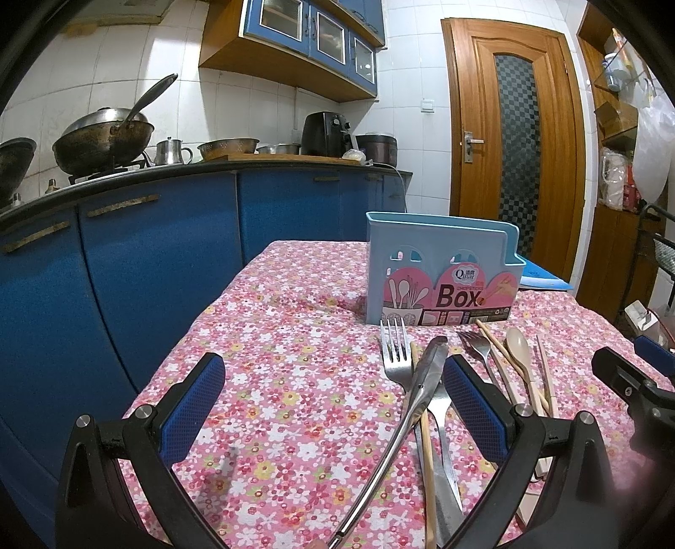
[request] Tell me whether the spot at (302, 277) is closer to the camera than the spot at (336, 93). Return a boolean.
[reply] true
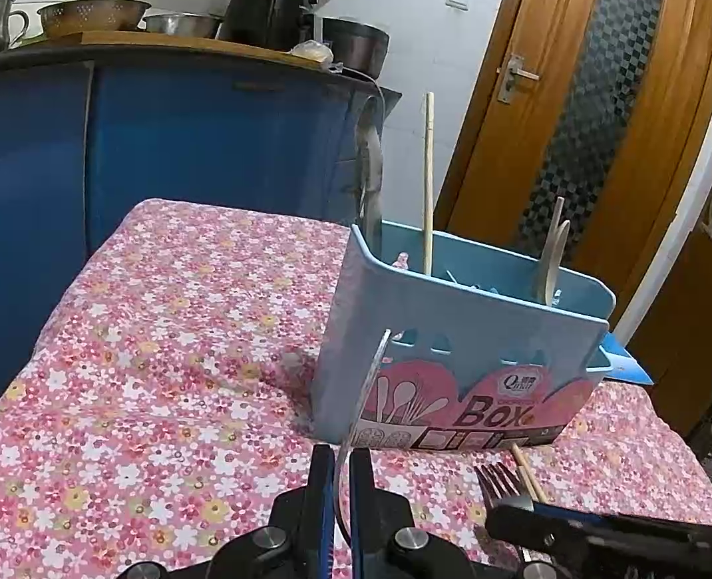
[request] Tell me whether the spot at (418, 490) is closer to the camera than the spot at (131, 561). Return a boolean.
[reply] false
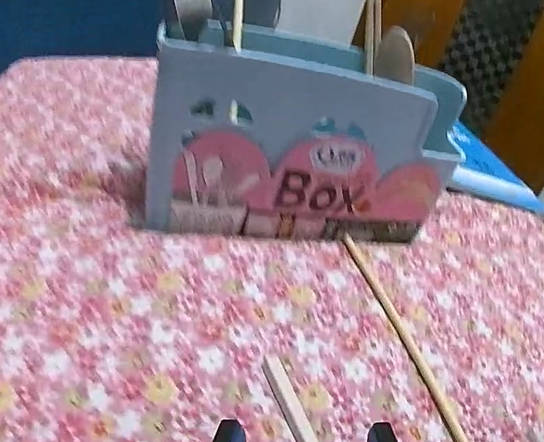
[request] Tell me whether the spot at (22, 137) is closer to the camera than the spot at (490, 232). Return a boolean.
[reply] true
